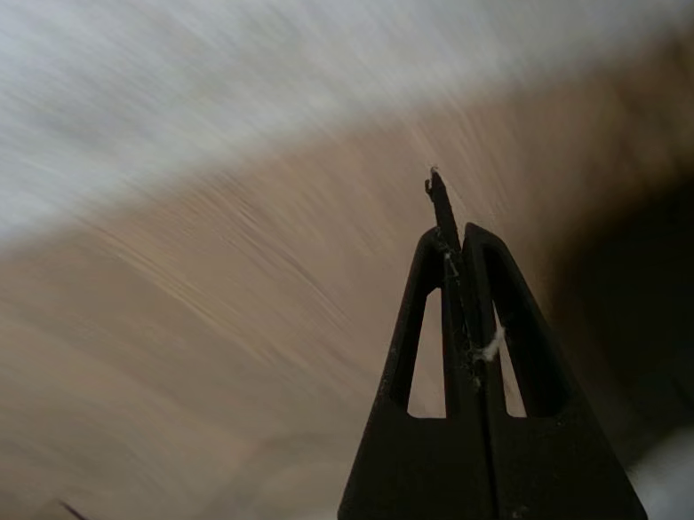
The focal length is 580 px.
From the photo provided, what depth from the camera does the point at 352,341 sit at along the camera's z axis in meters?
0.660

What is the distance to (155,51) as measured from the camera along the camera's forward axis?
1.095 feet

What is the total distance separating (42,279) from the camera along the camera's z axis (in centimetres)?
50.3

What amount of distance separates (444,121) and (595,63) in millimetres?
111

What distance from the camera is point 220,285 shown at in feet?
1.778

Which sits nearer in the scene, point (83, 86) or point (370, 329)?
point (83, 86)

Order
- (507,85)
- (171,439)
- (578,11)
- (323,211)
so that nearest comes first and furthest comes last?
1. (578,11)
2. (507,85)
3. (323,211)
4. (171,439)

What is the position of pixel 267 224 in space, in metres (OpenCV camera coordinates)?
(-0.063, -0.029, 0.477)

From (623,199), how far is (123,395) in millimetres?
583

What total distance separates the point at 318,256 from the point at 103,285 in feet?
0.609

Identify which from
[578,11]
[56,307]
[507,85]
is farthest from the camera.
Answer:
[56,307]

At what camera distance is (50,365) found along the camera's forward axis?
2.026 feet

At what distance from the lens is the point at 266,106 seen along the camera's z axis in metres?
0.373

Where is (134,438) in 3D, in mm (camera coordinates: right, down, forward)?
(-273, 233, 776)

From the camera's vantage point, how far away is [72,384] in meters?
0.658

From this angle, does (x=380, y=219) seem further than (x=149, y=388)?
No

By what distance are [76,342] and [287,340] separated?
0.668ft

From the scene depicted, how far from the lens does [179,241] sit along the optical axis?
1.588ft

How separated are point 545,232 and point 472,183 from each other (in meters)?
0.117

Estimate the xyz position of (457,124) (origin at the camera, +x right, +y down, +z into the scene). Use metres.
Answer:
(0.080, -0.097, 0.410)

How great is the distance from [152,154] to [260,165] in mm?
71

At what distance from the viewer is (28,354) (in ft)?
1.959
